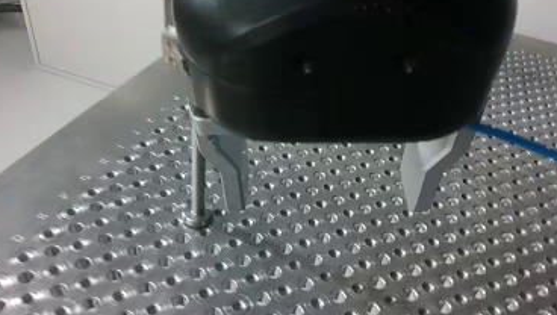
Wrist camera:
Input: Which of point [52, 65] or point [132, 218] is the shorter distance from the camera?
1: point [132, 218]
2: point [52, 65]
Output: 1
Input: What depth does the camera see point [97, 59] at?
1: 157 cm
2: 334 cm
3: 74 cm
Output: 1
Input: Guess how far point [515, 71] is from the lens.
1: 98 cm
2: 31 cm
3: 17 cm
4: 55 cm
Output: 4
